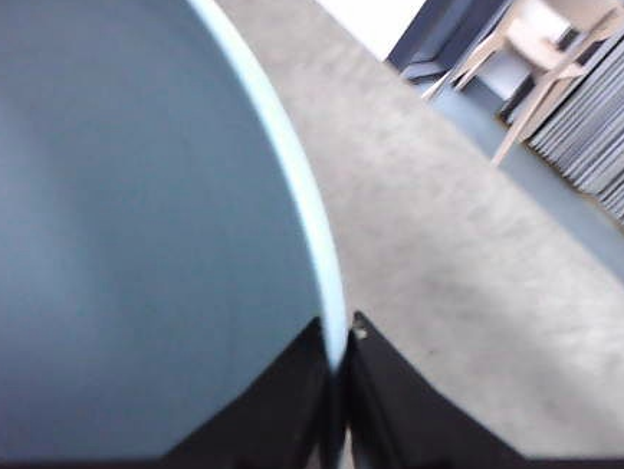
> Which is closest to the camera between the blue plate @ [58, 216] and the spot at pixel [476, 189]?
blue plate @ [58, 216]
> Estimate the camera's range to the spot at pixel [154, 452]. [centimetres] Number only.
17.4
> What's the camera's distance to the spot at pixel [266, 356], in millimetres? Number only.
149
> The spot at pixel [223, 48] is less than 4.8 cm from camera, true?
No
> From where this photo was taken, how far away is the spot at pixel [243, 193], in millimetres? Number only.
142
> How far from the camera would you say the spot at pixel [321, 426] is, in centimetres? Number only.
10.8
